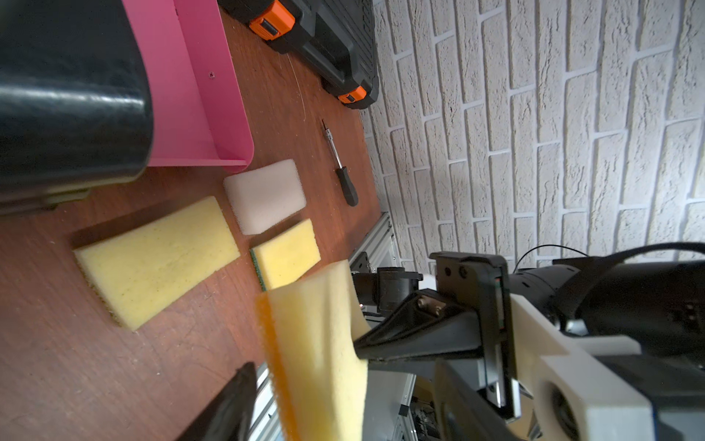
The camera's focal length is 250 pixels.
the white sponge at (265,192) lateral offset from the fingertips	left by 11cm
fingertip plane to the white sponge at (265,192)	24cm
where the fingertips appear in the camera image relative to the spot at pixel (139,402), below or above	above
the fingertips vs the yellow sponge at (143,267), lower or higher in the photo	lower
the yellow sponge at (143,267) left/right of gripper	left
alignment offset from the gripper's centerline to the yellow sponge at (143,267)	left by 17cm / down by 4cm
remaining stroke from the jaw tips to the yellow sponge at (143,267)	11cm
